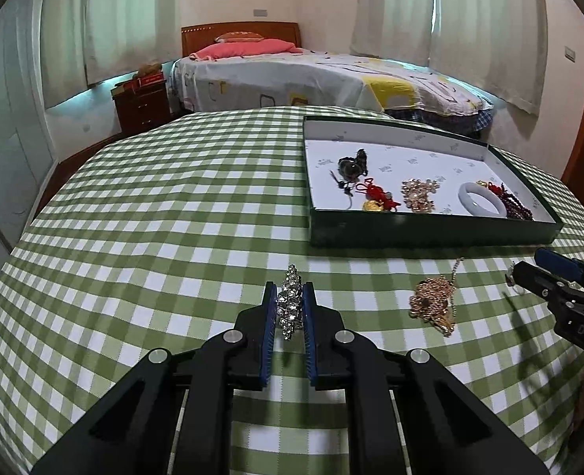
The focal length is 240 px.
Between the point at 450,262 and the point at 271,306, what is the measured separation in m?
0.153

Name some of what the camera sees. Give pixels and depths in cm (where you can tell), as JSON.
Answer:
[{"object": "gold necklace", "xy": [433, 298]}, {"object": "green jewelry box", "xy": [427, 232], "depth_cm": 16.5}, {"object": "silver rhinestone brooch", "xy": [290, 311], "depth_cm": 11.9}, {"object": "bed", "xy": [309, 78], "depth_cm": 57.5}, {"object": "wooden nightstand", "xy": [142, 101], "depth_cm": 143.0}]

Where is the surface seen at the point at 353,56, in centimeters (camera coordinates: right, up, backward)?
(52.1, 151.1, -158.1)

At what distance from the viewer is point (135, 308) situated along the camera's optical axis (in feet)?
0.442

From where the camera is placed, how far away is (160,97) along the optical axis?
59.57 inches

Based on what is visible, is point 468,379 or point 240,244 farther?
point 240,244

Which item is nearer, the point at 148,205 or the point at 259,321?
the point at 259,321

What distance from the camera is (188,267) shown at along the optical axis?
0.164 meters

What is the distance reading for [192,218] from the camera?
0.201 m

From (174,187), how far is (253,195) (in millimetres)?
91

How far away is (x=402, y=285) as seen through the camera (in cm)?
15.4

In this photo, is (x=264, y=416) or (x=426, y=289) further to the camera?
(x=426, y=289)

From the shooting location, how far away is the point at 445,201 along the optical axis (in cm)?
22.4

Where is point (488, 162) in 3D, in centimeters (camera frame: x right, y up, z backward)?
(34.1, 12.6, -30.4)

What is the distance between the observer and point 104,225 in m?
0.195

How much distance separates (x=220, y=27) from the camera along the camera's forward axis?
1.614 m

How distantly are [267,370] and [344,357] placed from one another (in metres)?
0.025

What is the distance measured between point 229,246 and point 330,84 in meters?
0.555
